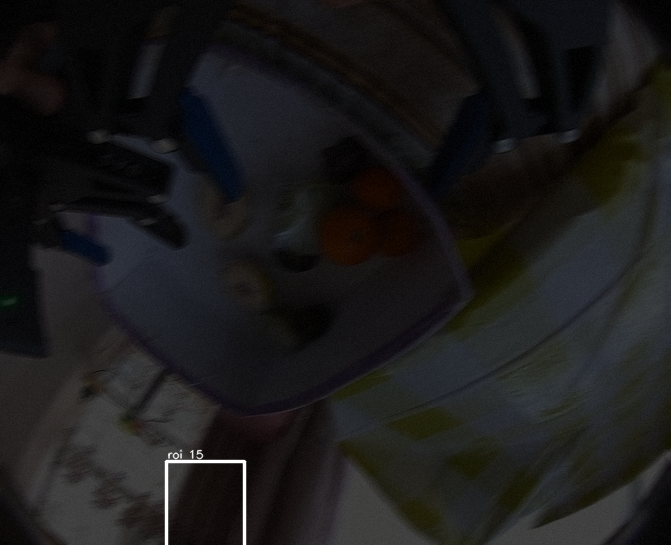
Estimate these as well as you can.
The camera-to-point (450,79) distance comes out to 82 mm.
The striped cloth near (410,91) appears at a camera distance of 95 mm.
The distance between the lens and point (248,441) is 1145 mm.
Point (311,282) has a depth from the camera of 275 mm.
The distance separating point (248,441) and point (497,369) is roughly 1472 mm.
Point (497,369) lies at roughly 144 mm from the camera.
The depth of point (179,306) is 306 mm.
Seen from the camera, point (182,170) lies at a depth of 232 mm.
